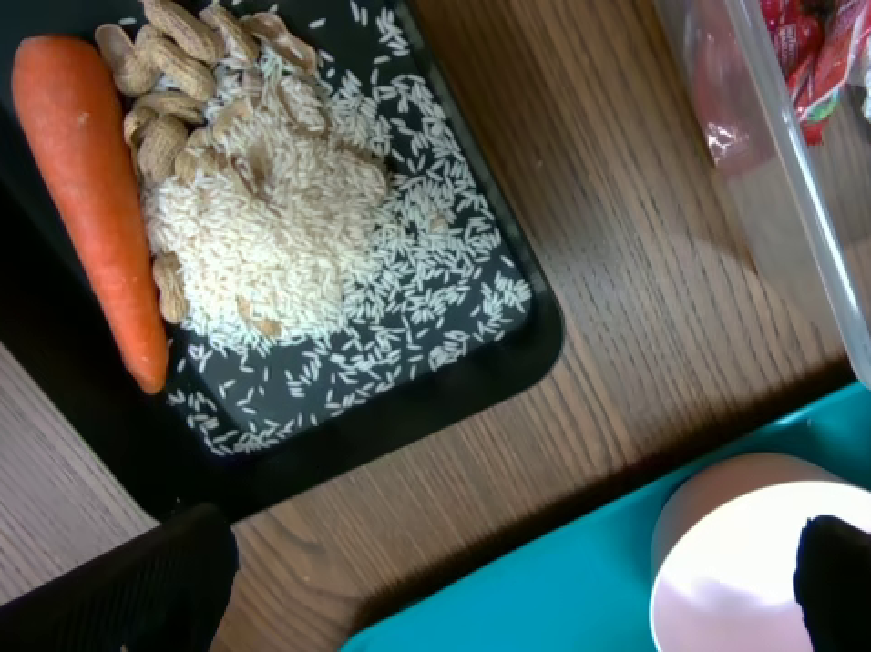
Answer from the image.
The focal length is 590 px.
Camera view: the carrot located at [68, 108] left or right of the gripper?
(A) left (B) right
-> A
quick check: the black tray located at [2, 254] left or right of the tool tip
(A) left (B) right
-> A
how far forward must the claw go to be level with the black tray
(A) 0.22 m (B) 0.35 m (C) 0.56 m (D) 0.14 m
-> D
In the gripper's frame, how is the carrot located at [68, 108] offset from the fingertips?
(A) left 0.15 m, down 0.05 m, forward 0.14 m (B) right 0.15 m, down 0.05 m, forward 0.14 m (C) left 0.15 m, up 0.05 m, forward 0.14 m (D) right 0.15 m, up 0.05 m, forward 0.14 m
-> C
